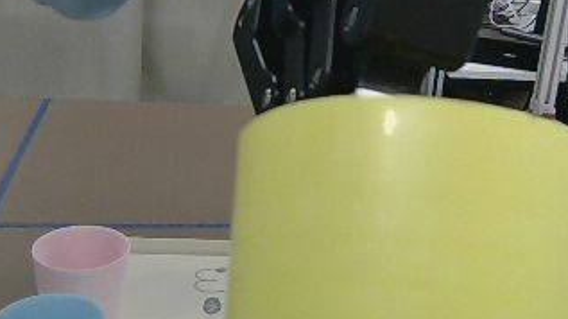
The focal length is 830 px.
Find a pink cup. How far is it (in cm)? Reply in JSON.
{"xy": [79, 258], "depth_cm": 73.0}
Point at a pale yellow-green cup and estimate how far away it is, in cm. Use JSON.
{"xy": [434, 248], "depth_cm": 14.9}
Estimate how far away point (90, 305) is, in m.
0.622
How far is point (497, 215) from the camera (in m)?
0.151
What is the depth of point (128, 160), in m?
1.059
